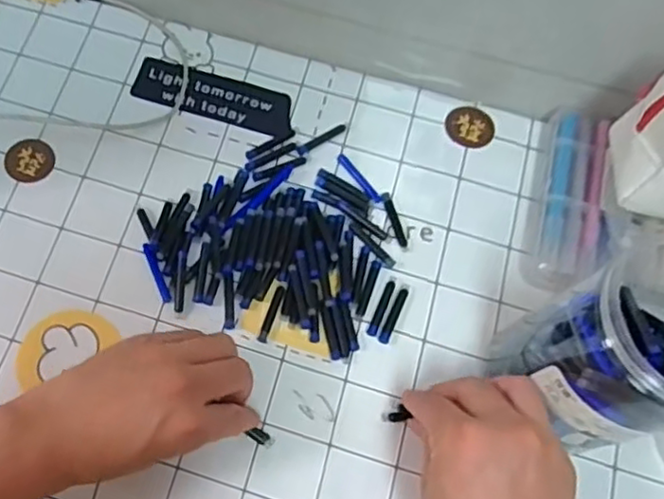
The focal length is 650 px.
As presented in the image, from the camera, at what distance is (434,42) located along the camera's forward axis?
595 mm

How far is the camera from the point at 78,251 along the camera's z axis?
0.47m

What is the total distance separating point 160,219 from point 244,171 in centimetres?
8.2

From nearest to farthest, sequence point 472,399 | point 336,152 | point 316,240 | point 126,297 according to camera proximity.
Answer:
1. point 472,399
2. point 126,297
3. point 316,240
4. point 336,152

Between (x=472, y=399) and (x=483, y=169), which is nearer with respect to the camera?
(x=472, y=399)

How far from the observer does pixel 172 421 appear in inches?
13.68

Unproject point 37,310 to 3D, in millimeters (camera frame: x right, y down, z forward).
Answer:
(-217, 44, 447)

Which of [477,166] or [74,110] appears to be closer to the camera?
[74,110]

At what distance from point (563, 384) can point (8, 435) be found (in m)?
0.32

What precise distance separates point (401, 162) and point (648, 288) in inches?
7.94

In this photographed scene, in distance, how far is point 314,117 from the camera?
581 mm

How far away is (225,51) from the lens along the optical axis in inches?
23.42

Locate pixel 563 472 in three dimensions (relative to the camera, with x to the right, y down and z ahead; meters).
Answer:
(0.126, 0.128, 0.396)

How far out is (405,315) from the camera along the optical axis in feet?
1.69

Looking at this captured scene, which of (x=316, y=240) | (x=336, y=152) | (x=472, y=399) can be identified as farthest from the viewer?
(x=336, y=152)

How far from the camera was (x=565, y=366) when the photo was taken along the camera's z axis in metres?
0.43

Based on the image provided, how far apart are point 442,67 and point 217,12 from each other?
198 millimetres

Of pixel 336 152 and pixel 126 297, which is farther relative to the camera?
pixel 336 152

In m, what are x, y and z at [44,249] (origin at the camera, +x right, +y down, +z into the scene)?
(-0.220, -0.001, 0.470)

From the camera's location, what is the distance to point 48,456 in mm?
328

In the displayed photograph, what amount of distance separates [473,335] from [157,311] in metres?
0.24

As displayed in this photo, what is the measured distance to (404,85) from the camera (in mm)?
619

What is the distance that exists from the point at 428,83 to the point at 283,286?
0.24 meters
